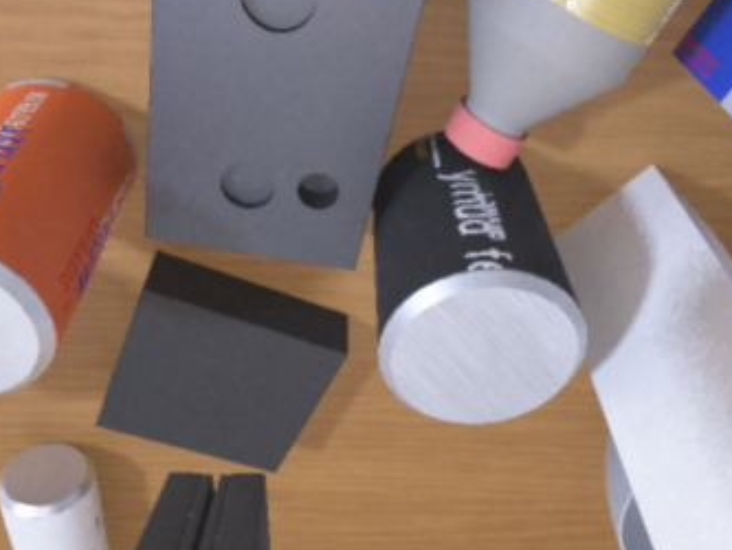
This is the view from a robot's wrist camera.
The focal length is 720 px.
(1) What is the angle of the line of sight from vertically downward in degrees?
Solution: 37 degrees
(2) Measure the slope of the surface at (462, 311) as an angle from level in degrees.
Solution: 0 degrees
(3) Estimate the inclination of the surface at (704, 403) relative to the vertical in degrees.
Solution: 0 degrees
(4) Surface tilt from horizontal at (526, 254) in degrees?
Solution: 90 degrees
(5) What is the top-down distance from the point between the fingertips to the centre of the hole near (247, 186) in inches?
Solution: 1.7 in
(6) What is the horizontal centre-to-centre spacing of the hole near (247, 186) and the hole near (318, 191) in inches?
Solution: 1.1 in
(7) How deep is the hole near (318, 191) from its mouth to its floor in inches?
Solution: 0.5 in
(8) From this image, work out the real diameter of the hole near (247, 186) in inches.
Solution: 0.8 in
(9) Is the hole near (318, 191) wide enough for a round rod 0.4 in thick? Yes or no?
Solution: yes
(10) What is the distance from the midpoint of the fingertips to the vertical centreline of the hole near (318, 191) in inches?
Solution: 1.6 in
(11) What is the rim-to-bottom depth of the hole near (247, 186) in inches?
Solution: 0.2 in
